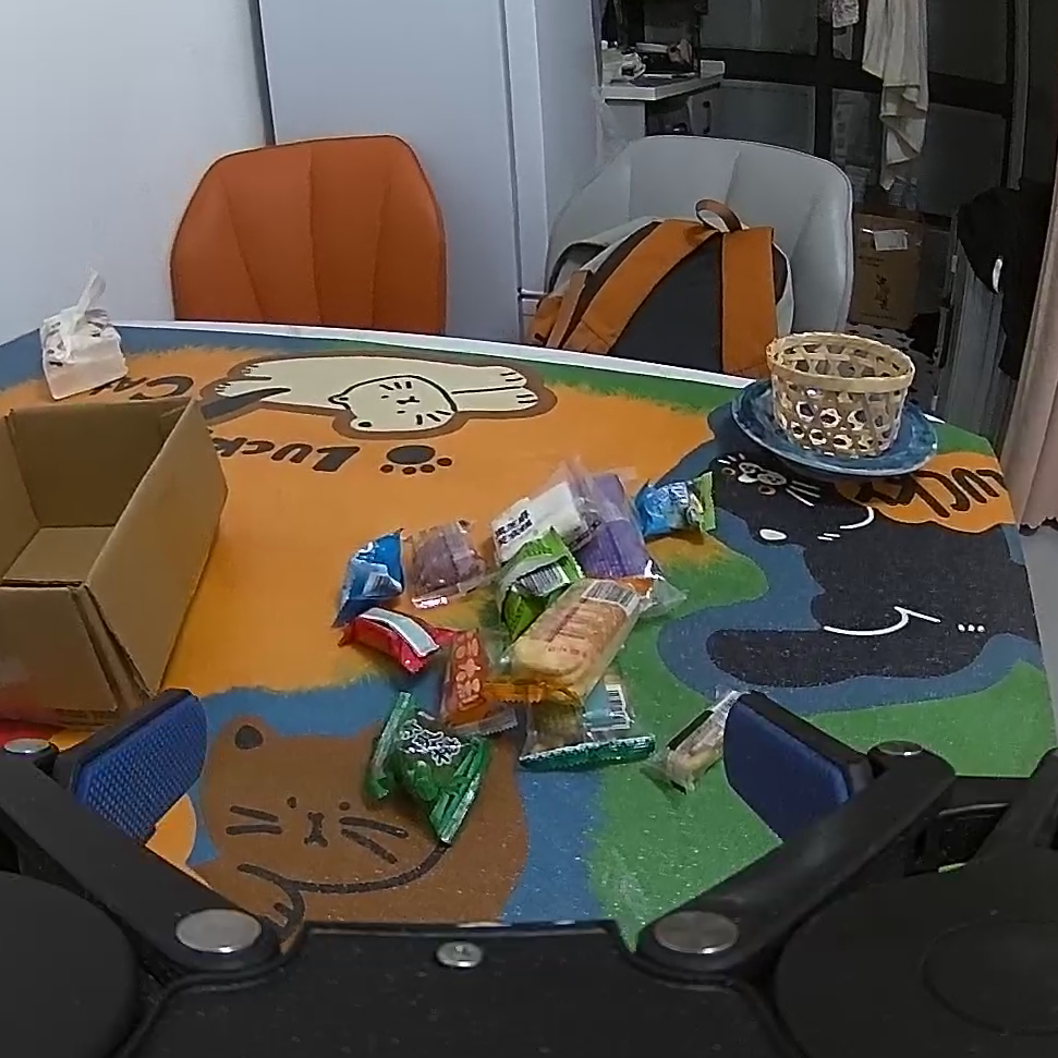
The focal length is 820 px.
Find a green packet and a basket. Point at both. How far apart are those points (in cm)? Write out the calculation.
Green packet: pixel (432, 765), depth: about 33.3 cm
Basket: pixel (840, 389), depth: about 50.3 cm
Difference in the image plane: about 32.6 cm
Depth difference = 50.3 - 33.3 = 17.0 cm
Total distance = sqrt(difference in the image plane^2 + depth difference^2) = sqrt(32.6^2 + 17.0^2) = 36.8 cm
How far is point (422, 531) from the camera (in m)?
0.492
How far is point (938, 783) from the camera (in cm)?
7.7
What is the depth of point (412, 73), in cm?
125.7
